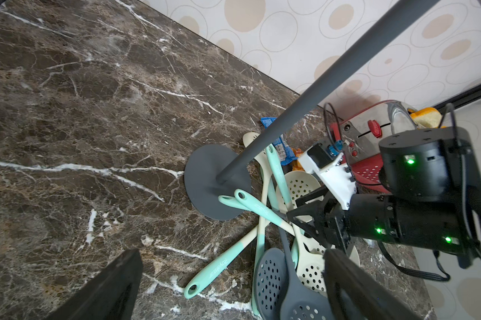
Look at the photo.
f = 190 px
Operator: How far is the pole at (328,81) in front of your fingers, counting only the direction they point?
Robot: 12.8 centimeters.
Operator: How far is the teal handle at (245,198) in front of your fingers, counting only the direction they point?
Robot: 17.7 centimeters.
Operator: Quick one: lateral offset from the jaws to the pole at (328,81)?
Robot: 9.3 centimeters to the right.
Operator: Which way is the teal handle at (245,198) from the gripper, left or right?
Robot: Right.
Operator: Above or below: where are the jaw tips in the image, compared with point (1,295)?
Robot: Above.
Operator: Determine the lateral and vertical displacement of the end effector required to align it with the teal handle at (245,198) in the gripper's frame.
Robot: 2.3 centimeters to the right, 11.4 centimeters down.
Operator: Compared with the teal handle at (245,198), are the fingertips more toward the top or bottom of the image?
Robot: Bottom.
